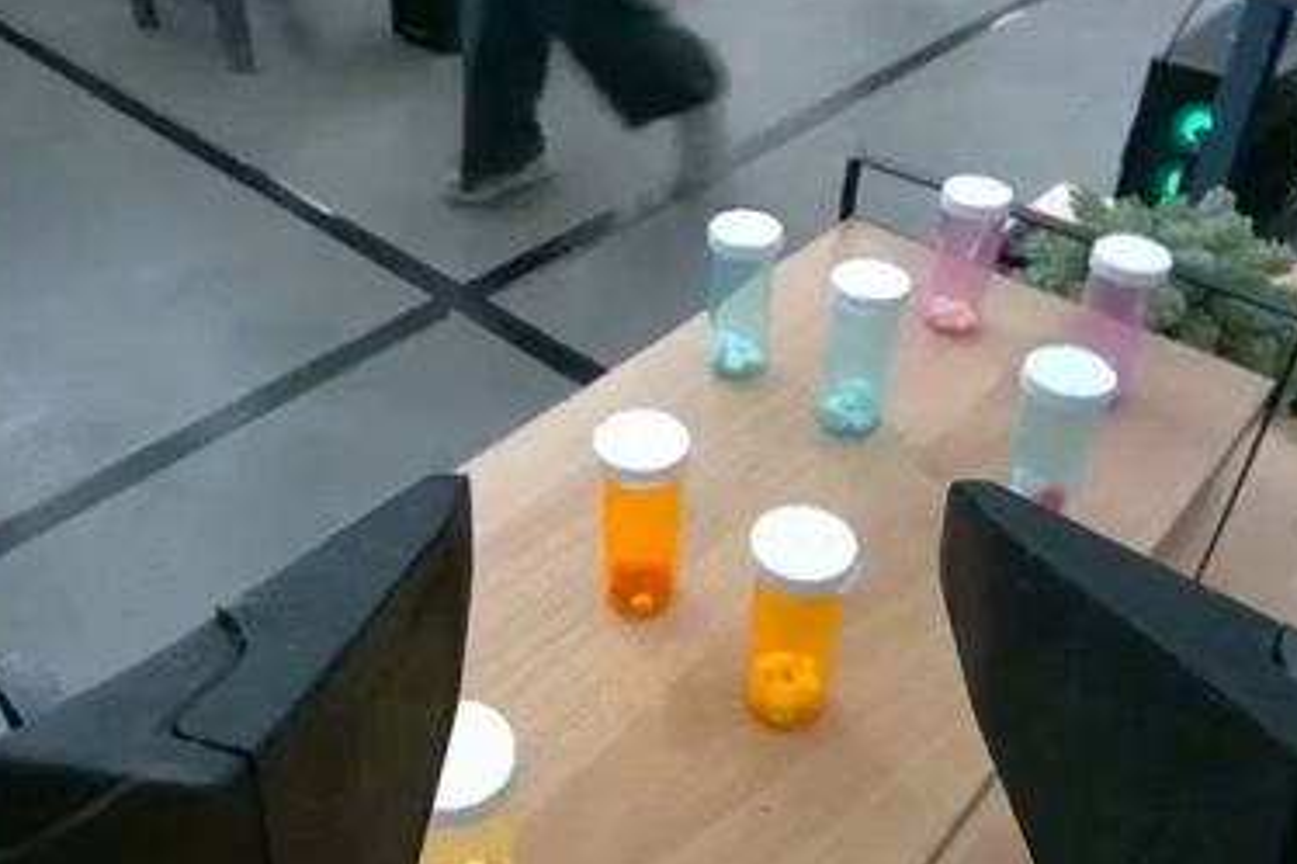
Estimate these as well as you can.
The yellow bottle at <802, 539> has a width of 2.2 cm.
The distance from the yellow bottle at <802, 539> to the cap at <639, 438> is 5.6 cm.
